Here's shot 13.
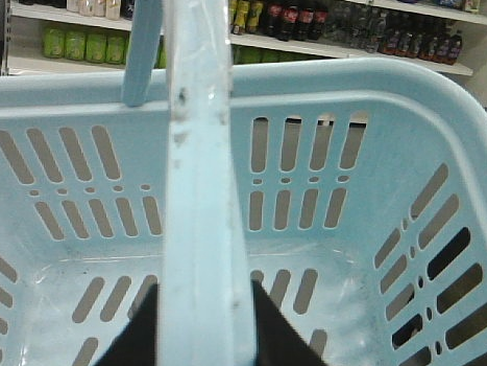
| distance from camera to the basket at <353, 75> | 25 centimetres |
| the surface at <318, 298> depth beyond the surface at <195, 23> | 23 centimetres |
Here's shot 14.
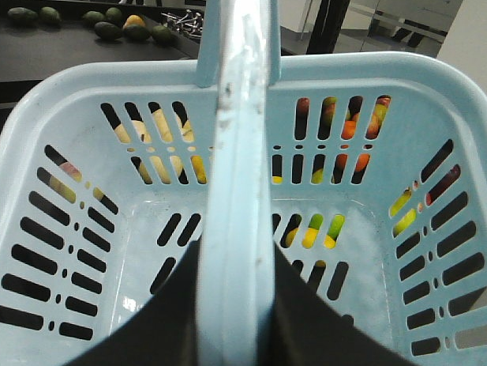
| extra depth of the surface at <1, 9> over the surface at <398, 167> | 103 centimetres |
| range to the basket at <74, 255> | 28 centimetres |
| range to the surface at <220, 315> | 8 centimetres |
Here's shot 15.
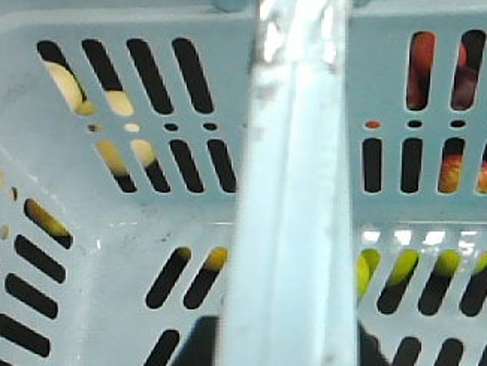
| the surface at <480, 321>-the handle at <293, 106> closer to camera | the handle at <293, 106> |
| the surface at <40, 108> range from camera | 29 centimetres |
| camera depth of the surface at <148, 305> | 35 centimetres |
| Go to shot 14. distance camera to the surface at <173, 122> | 28 centimetres |
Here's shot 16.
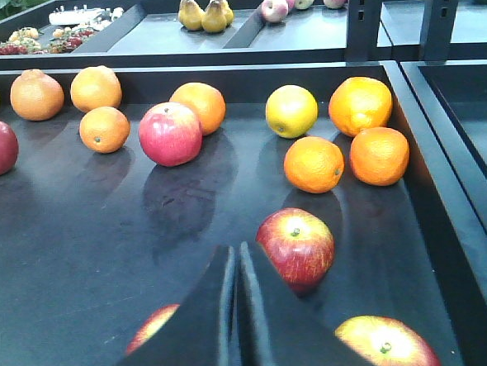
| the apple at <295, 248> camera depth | 36 centimetres |
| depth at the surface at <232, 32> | 124 centimetres |
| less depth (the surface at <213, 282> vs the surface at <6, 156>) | the surface at <213, 282> |
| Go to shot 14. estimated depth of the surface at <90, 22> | 144 centimetres |
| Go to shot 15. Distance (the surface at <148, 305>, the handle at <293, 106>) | 27 centimetres |
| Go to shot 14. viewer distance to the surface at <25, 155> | 23 centimetres |
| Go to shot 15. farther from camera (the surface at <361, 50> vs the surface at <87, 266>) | the surface at <87, 266> |
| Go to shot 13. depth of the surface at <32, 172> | 27 centimetres |
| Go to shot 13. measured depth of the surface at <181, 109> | 10 centimetres |
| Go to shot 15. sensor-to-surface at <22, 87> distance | 28 centimetres |
